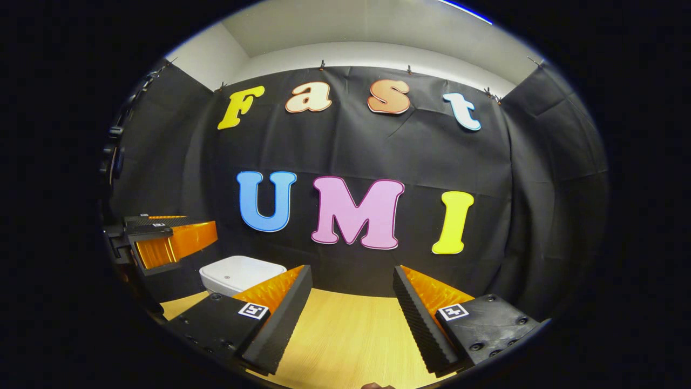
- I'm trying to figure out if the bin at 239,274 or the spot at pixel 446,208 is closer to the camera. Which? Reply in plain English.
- Looking at the bin at 239,274 and the spot at pixel 446,208, what sits nearer the lens is the bin at 239,274.
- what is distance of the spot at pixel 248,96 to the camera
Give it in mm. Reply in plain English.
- The spot at pixel 248,96 lies at roughly 725 millimetres from the camera.
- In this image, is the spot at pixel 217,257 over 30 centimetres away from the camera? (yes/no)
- Yes
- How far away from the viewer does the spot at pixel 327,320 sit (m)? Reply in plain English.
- The spot at pixel 327,320 has a depth from the camera of 0.535 metres.
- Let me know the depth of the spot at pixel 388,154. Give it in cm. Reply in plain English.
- Along the camera's viewing axis, the spot at pixel 388,154 is 69.6 centimetres out.
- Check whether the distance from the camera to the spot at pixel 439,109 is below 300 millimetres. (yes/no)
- No
